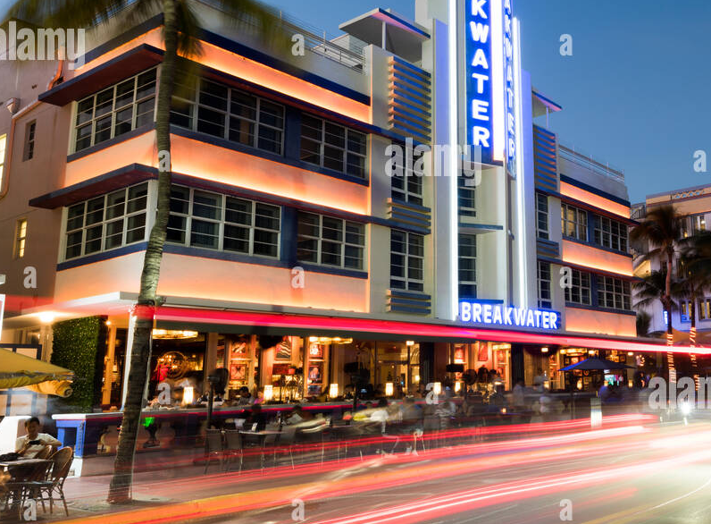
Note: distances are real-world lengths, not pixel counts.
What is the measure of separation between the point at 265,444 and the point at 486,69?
20923 mm

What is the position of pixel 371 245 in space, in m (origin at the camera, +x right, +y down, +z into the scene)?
(0.60, -0.62, 30.32)

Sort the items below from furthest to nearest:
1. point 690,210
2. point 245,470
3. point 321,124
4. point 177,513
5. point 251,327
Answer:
point 690,210 → point 321,124 → point 251,327 → point 245,470 → point 177,513

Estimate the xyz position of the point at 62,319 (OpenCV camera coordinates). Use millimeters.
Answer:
(-8971, 1733, 26401)

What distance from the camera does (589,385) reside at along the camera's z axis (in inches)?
1759

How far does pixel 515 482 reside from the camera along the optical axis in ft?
49.7

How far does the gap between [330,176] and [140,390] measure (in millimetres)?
15292

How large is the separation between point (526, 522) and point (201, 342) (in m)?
17.3

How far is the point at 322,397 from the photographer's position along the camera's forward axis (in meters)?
28.8

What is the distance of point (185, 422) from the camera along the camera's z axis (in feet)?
76.7

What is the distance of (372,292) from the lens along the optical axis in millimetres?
30169

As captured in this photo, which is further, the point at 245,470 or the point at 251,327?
the point at 251,327

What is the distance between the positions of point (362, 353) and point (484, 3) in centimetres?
1628

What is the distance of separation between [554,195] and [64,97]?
76.7ft

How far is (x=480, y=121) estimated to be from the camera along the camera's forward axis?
34855 millimetres

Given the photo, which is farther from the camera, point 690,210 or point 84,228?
point 690,210

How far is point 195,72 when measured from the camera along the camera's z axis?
1835 cm

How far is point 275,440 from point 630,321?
101 ft

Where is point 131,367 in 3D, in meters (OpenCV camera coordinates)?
(-3.93, 1.84, 15.11)

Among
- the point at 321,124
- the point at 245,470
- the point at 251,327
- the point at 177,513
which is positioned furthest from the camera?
the point at 321,124

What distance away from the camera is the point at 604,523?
34.5ft

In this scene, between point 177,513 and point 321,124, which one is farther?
point 321,124

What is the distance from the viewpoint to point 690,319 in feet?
221
